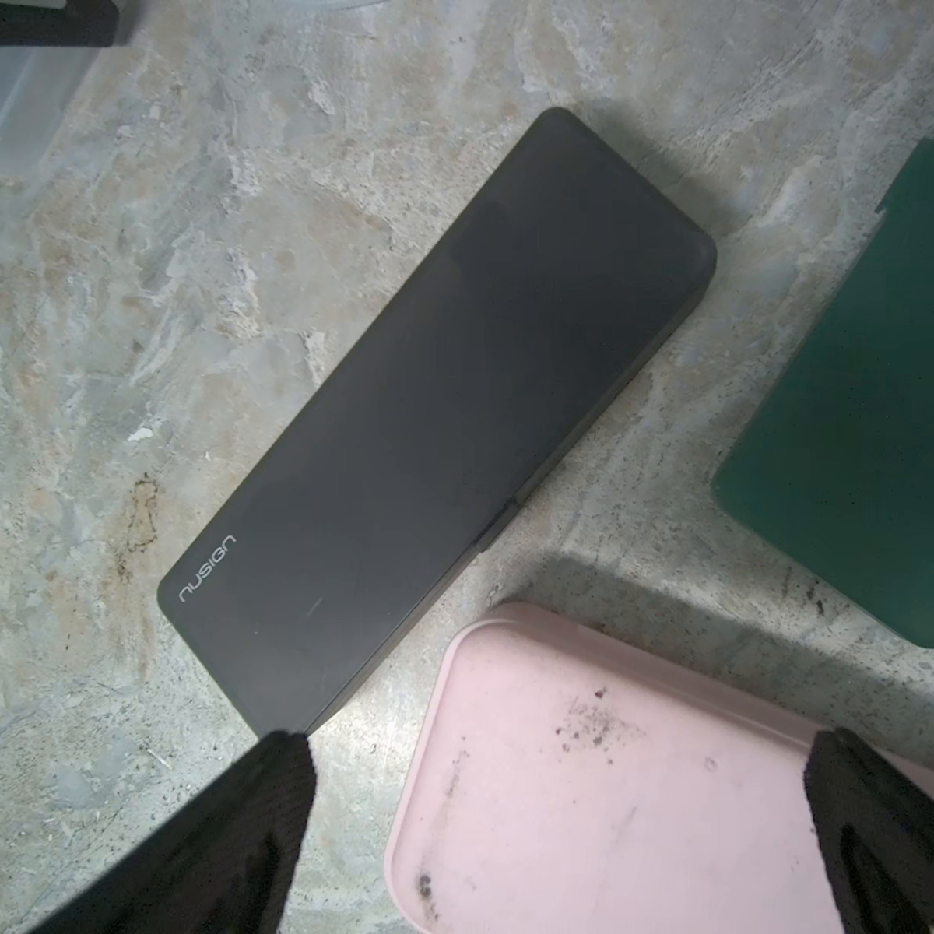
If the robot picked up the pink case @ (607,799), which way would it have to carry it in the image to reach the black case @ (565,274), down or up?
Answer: Up
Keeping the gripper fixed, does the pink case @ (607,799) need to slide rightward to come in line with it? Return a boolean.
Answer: False
